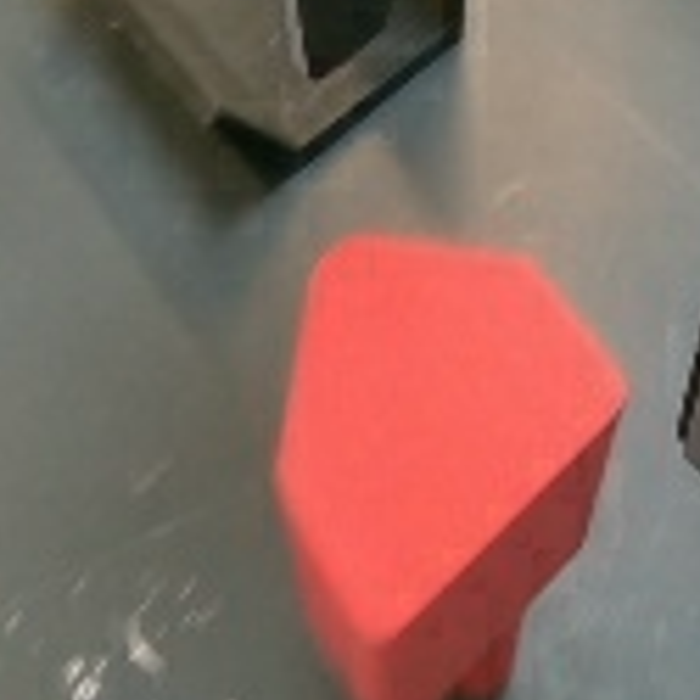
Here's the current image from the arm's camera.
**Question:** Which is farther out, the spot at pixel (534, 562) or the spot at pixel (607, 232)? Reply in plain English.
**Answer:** Looks like the spot at pixel (607, 232).

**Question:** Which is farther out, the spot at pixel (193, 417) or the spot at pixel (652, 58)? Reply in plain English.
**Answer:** Looks like the spot at pixel (652, 58).

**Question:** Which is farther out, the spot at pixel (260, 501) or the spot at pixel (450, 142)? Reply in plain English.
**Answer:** Looks like the spot at pixel (450, 142).

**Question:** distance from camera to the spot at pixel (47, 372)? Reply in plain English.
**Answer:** Estimated at 0.27 m.

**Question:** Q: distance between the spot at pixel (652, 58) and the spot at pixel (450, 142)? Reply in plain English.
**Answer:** My estimate is 0.08 m.

